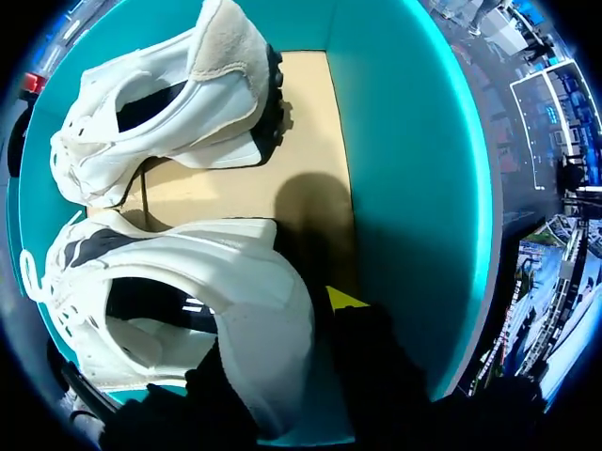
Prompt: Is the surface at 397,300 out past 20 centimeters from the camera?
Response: No.

